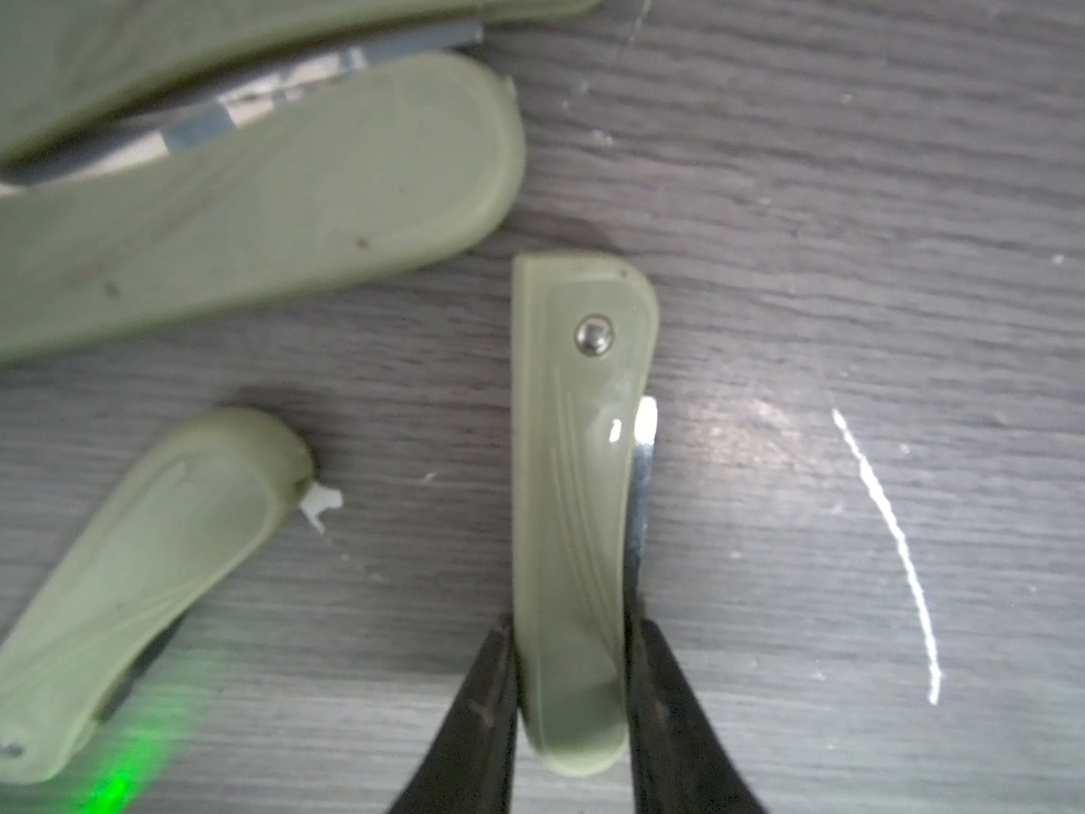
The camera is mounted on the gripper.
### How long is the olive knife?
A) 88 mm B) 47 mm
A

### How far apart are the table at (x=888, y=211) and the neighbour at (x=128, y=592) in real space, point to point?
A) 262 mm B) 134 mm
B

